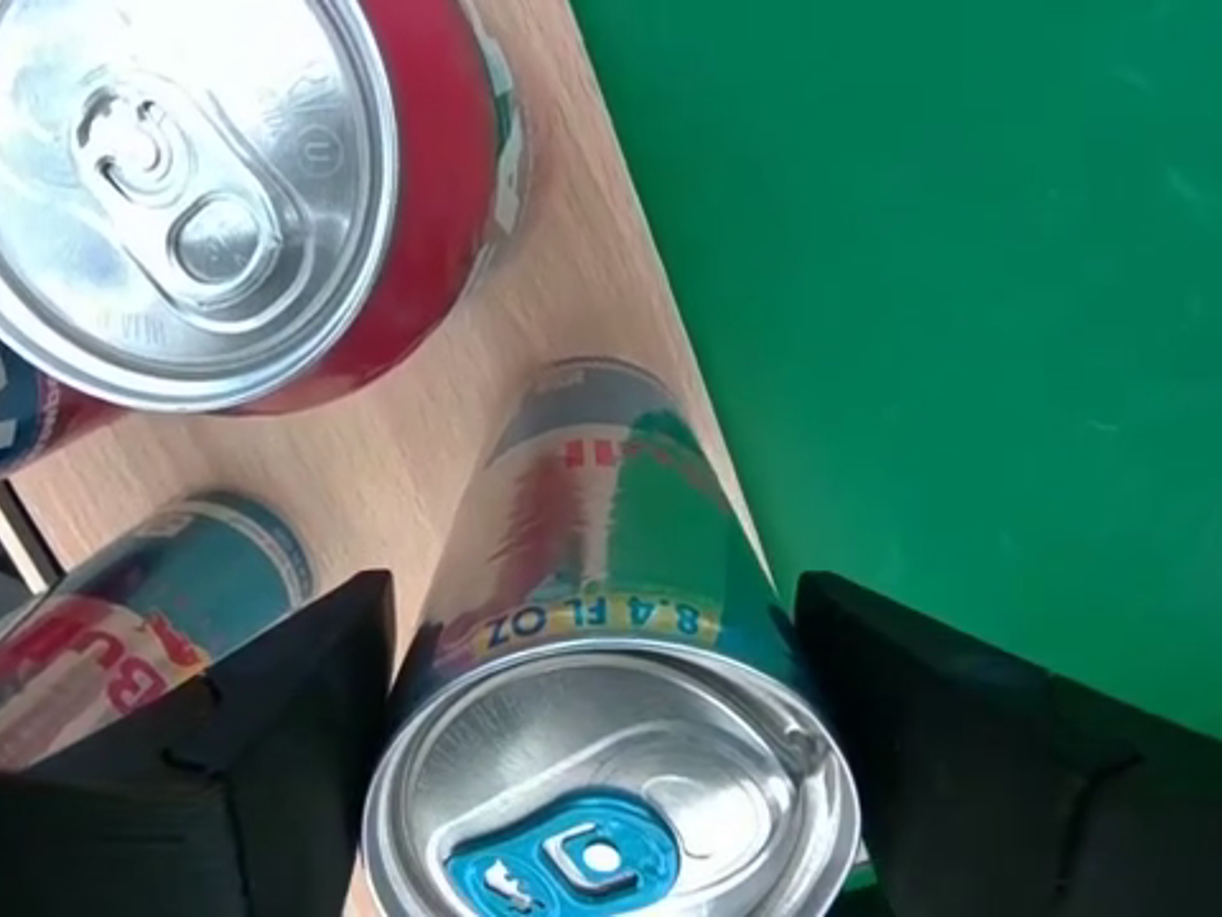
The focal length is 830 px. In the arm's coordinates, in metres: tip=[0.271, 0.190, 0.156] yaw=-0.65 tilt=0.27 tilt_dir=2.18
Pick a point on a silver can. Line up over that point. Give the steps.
Silver can: pixel (612, 778)
Going straight down, the gripper lands at: (598, 610)
Error right in the picture ≈ 0.006 m
Error up in the picture ≈ -0.007 m
Picture right, in the arm's axes = (cos(yaw), sin(yaw)) = (cos(-0.65), sin(-0.65)) = (0.796, -0.605)
Picture up, in the arm's axes = (-sin(yaw), cos(yaw)) = (0.605, 0.796)
Move = error right * picture right + error up * picture up = 0.006 * (0.796, -0.605) + (-0.007) * (0.605, 0.796) = (0.001, -0.009) m
Target = tip + move = (0.271, 0.190) + (0.001, -0.009) = (0.272, 0.181) m
Length of the move = sqrt(0.001^2 + (-0.009)^2) = 0.009 m
Lined up before moving (within 0.02 m)? 0.009 < 0.02, so yes
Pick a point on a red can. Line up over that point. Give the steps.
Red can: pixel (217, 212)
Going straight down, the gripper lands at: (598, 610)
Error right in the picture ≈ -0.040 m
Error up in the picture ≈ 0.050 m
Picture right, in the arm's axes = (cos(yaw), sin(yaw)) = (cos(-0.65), sin(-0.65)) = (0.796, -0.605)
Picture up, in the arm's axes = (-sin(yaw), cos(yaw)) = (0.605, 0.796)
Move = error right * picture right + error up * picture up = -0.040 * (0.796, -0.605) + 0.050 * (0.605, 0.796) = (-0.002, 0.064) m
Target = tip + move = (0.271, 0.190) + (-0.002, 0.064) = (0.269, 0.254) m
Length of the move = sqrt((-0.002)^2 + 0.064^2) = 0.064 m
Lined up before moving (within 0.02 m)? 0.064 >= 0.02, so no
